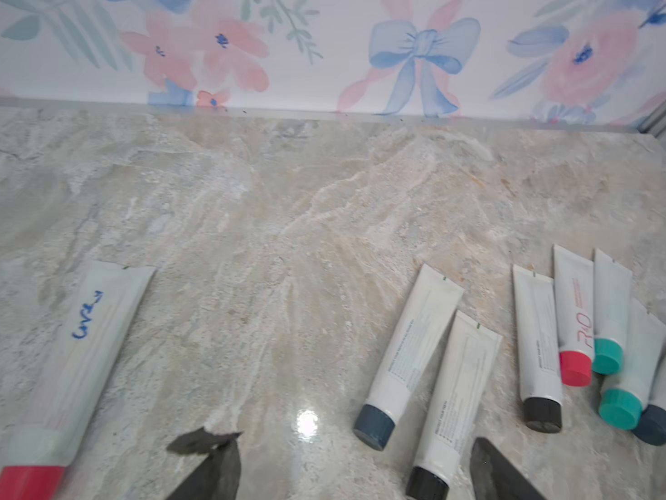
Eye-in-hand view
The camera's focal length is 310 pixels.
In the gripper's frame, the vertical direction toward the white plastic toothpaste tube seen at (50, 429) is down.
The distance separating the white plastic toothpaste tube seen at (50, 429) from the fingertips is 0.218 metres.
